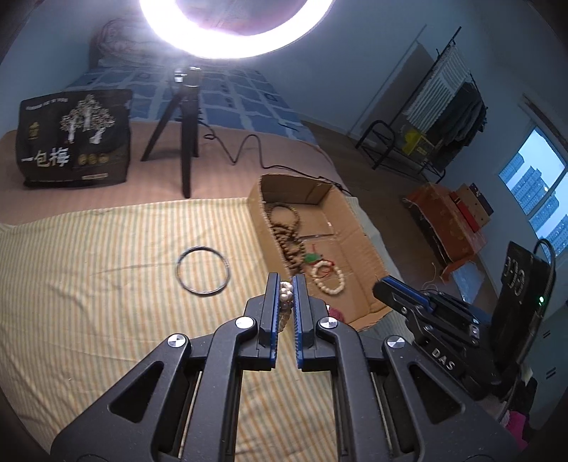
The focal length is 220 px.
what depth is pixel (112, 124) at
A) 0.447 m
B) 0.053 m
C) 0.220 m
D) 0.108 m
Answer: C) 0.220 m
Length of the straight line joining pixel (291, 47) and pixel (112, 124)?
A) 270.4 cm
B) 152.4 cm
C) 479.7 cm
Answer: B) 152.4 cm
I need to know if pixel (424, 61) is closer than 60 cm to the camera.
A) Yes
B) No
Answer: B) No
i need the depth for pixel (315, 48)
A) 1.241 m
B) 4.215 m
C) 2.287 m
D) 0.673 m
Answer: A) 1.241 m
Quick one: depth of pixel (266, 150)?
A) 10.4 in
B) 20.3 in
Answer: B) 20.3 in
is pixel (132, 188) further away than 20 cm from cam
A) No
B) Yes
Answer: B) Yes
